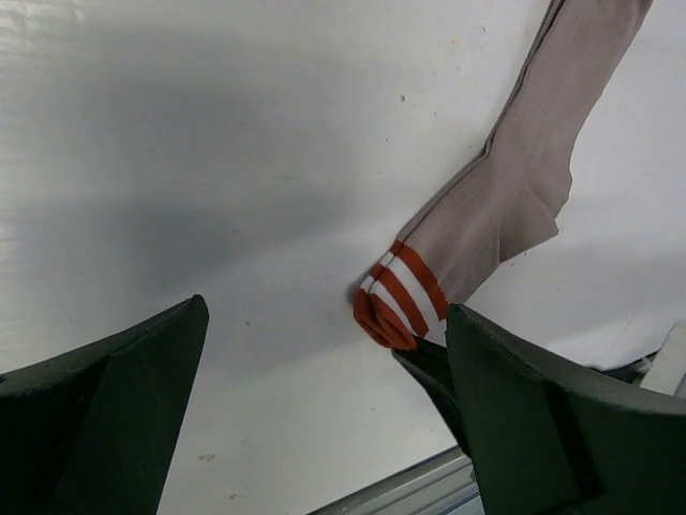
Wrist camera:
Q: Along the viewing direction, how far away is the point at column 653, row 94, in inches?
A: roughly 13.3 inches
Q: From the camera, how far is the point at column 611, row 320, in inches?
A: roughly 17.7 inches
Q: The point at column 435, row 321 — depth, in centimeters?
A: roughly 29.5 centimeters
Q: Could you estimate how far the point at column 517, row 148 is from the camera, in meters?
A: roughly 0.278 meters
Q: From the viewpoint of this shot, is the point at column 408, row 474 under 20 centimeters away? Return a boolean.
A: false
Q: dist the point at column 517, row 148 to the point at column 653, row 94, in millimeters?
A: roughly 162 millimeters
